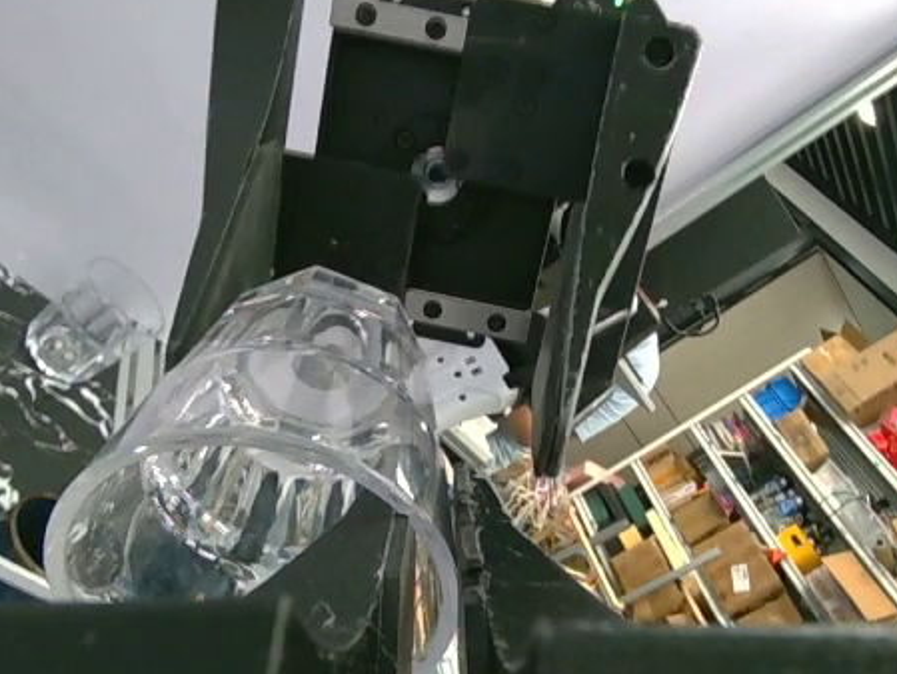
| the cup at pixel (106, 317) long side (meters) | 0.11 |
| object width the cup at pixel (106, 317) (meters) | 0.07 |
| farther from camera (the cup at pixel (106, 317) vs the rack at pixel (842, 433)) | rack |
